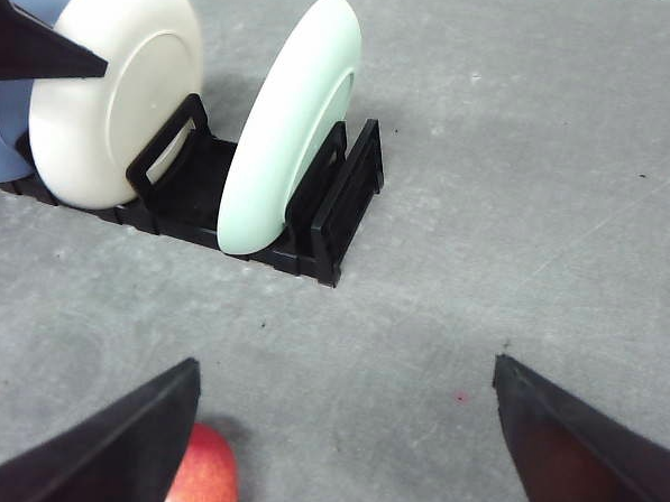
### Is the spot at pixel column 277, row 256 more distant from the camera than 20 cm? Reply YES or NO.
YES

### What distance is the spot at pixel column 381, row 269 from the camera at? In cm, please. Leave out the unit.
42.1

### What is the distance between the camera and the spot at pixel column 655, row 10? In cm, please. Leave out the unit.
56.8

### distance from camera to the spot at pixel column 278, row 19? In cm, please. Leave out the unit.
65.8

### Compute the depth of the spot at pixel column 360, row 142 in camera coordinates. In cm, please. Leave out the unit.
39.6

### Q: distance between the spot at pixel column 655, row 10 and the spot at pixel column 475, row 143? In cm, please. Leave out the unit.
29.6

